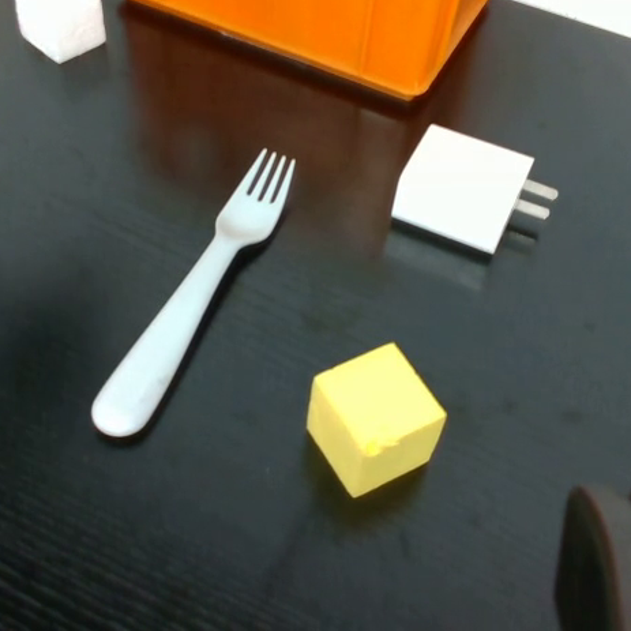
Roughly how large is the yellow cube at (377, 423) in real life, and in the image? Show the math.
Real span ≈ 4.8 cm
Edges: (346, 361), (403, 475)
Span in the image = √((403 − 346)² + (475 − 361)²) = 127 px
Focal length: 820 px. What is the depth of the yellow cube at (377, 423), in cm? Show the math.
Distance from the camera = focal length × real span / span in the image = 820 × 4.8 / 127 = 31.0 cm
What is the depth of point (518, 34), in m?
0.496
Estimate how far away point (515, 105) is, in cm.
45.4
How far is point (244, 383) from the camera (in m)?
0.334
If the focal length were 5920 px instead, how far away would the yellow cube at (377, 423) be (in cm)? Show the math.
Distance from the camera = focal length × real span / span in the image = 5920 × 4.8 / 127 = 223.7 cm
